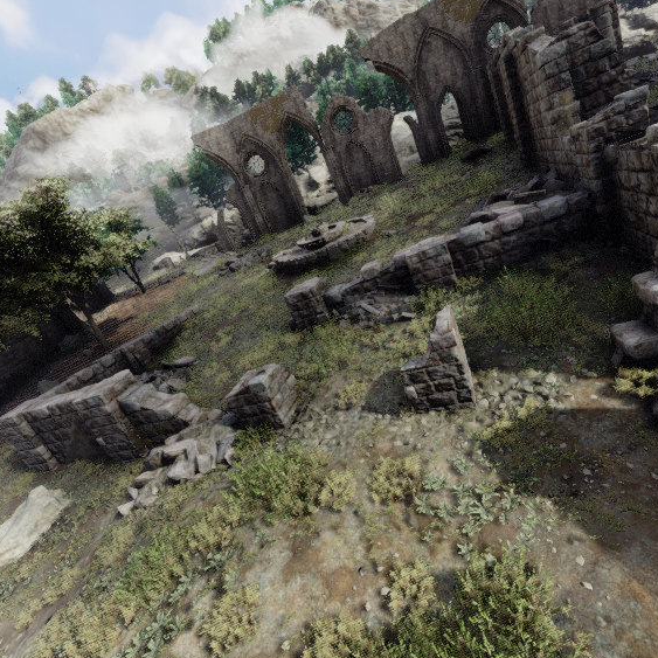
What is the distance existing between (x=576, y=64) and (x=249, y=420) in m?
15.4

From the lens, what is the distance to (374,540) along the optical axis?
6.19m

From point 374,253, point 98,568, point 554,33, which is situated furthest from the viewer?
point 554,33

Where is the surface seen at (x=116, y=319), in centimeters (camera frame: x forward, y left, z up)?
(2881, 1624, 73)

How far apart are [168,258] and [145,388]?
135 ft

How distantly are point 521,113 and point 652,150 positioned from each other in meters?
12.6

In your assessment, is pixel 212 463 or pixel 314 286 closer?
pixel 212 463

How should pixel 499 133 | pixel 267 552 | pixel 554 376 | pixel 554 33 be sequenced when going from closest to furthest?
pixel 267 552, pixel 554 376, pixel 554 33, pixel 499 133

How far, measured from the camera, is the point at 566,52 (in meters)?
12.1

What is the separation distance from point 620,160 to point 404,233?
10163 millimetres

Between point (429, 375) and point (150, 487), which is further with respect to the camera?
point (150, 487)

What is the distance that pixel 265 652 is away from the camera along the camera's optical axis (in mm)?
5247

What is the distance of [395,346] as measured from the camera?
407 inches

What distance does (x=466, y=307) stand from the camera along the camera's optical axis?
10.6 meters

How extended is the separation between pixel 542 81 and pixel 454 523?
14883 mm

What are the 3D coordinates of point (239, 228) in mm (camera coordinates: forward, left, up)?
(49733, 11927, 13359)

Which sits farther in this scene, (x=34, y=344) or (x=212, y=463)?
(x=34, y=344)

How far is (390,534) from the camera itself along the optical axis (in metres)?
6.11

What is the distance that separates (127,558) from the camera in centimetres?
727

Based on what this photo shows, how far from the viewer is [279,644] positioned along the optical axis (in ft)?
17.3

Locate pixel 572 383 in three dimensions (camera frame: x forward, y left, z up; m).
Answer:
(7.35, -4.82, -1.09)

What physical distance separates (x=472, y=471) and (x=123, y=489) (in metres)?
9.42

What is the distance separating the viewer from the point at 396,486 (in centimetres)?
694
